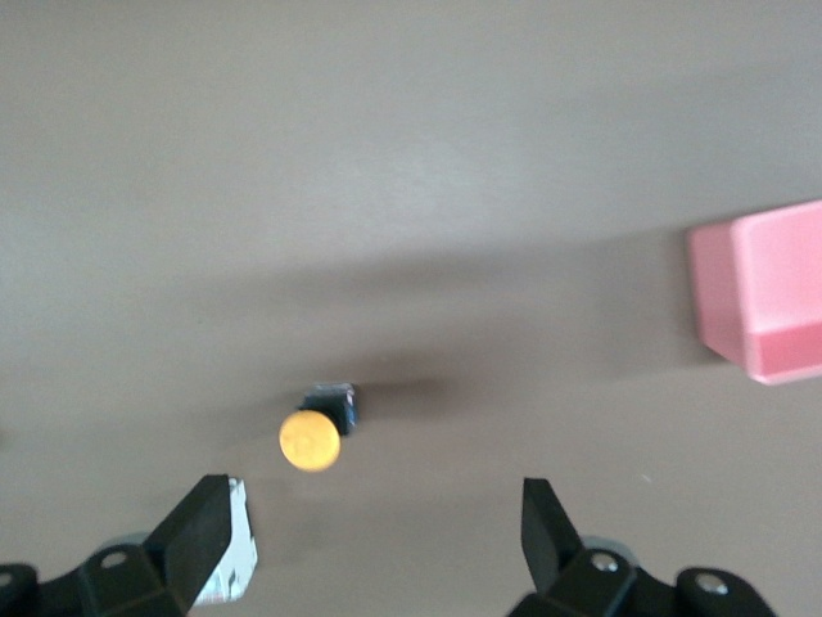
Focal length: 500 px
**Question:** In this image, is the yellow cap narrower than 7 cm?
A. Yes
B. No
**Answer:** A

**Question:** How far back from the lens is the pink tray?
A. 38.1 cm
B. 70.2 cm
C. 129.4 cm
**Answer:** A

